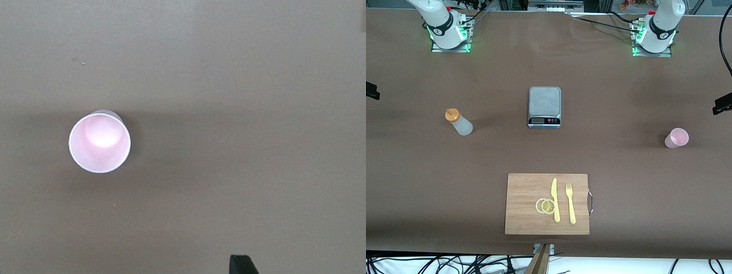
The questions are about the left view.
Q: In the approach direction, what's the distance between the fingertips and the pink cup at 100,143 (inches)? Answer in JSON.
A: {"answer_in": 15.8}
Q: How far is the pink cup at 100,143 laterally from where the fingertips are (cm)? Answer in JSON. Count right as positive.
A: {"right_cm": -4.9}
